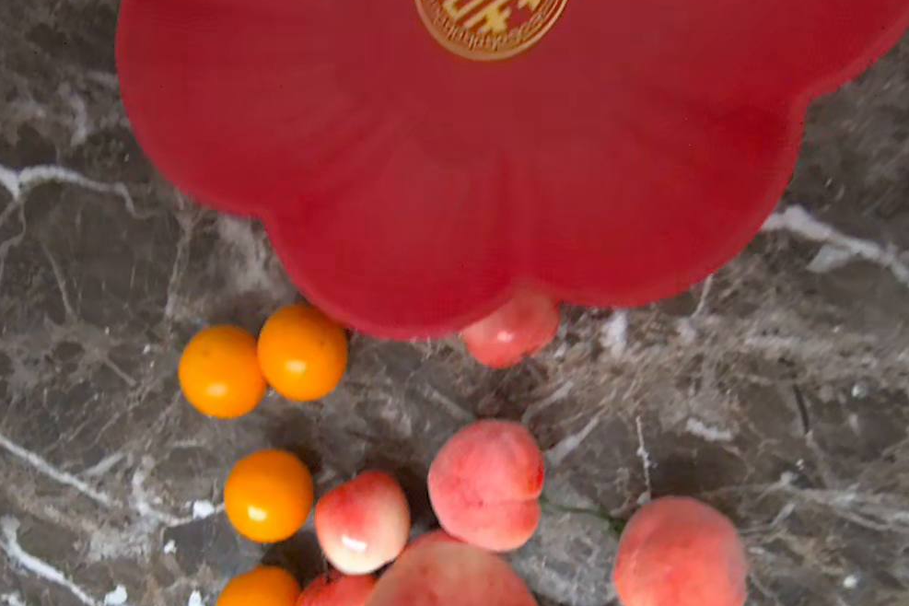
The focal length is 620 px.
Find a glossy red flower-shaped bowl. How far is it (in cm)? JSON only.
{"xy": [481, 51], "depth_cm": 22.9}
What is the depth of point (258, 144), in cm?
21.3
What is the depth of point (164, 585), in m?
0.271
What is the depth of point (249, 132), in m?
0.214
